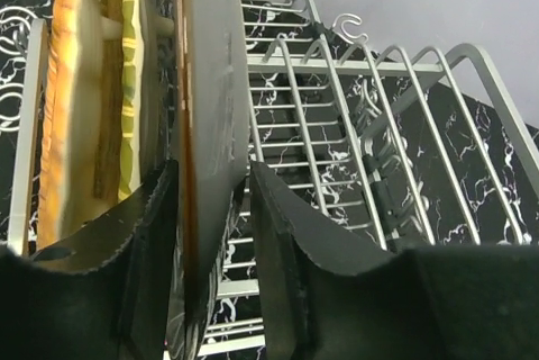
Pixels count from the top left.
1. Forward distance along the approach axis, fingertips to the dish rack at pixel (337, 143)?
24 cm
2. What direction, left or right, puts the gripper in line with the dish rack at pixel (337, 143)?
Right
